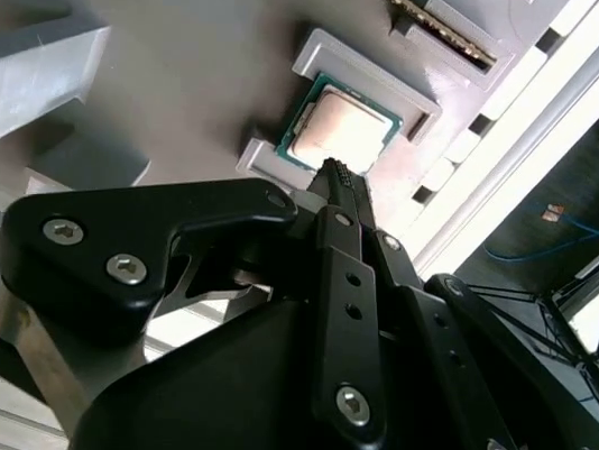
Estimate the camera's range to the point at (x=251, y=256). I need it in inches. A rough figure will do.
4 inches.
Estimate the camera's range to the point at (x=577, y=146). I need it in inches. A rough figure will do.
41 inches.
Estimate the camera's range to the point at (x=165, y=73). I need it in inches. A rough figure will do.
7 inches.
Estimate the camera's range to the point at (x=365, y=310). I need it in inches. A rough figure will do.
3 inches.
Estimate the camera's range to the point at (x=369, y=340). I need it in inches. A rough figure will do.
3 inches.
